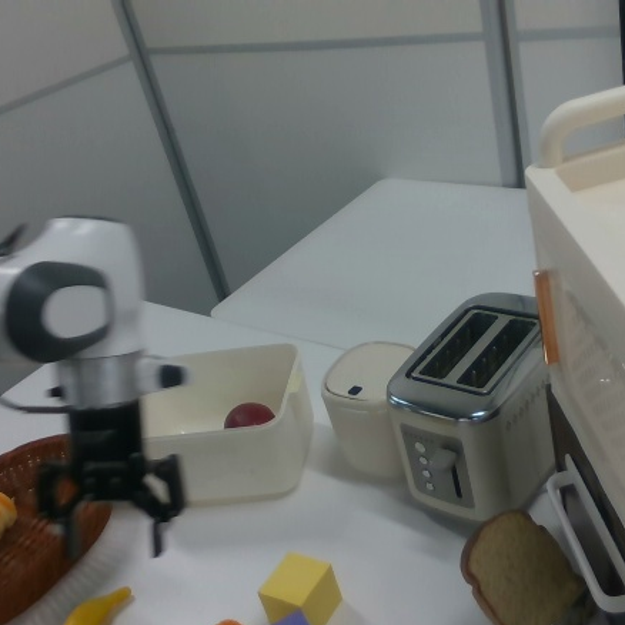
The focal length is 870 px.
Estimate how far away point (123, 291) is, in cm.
83.5
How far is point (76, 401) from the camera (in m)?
0.832
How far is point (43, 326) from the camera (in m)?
0.738
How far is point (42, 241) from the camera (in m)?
0.787
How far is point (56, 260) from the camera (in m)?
0.771
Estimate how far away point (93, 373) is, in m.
0.826
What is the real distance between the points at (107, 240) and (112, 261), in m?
0.020
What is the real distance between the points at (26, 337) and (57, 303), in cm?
3.9
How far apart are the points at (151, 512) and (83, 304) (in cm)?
23.5
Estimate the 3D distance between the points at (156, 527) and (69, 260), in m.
0.286
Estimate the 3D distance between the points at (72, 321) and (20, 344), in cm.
4.8
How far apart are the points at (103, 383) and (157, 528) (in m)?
0.166
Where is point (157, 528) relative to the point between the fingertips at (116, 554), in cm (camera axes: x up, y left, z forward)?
3.0, -4.7, -1.7
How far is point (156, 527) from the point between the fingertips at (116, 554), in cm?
6.1
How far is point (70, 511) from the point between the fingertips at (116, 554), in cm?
6.6
